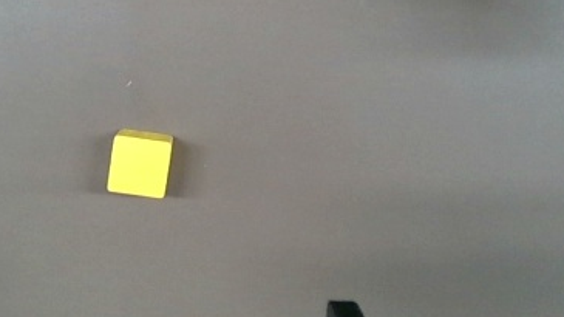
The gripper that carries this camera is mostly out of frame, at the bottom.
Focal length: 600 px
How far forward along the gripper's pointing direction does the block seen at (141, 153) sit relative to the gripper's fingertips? about 34.5 centimeters
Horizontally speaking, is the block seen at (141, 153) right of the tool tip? nope
